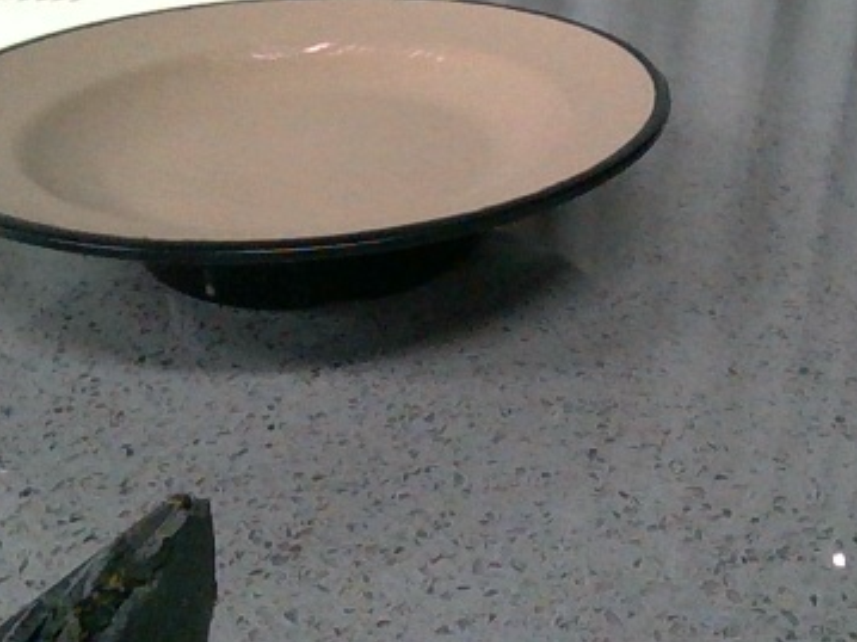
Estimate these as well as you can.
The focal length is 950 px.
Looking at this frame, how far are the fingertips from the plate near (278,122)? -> I estimate 10.8 inches.
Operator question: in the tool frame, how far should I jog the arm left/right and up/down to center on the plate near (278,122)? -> Move 3.5 inches left and 1.7 inches down.
